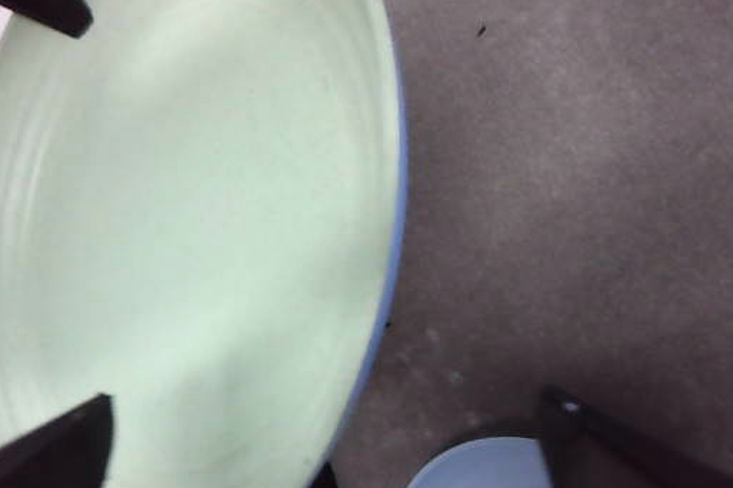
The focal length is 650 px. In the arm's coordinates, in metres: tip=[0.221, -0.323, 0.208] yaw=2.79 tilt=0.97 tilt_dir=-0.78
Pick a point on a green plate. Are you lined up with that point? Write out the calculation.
Green plate: at (179, 204)
Where the gripper would land, going straight down: (327, 411)
Error right in the picture ≈ -0.079 m
Error up in the picture ≈ 0.050 m
Picture right, in the arm's axes = (cos(yaw), sin(yaw)) = (cos(2.79), sin(2.79)) = (-0.939, 0.344)
Picture up, in the arm's axes = (-sin(yaw), cos(yaw)) = (-0.344, -0.939)
Move = error right · picture right + error up · picture up = -0.079 · (-0.939, 0.344) + 0.050 · (-0.344, -0.939) = (0.057, -0.074) m
Target = tip + move = (0.221, -0.323) + (0.057, -0.074) = (0.278, -0.397) m
Distance to move = √(0.057² + (-0.074)²) = 0.093 m
Lined up (within 0.02 m)? 0.093 ≥ 0.02, so no
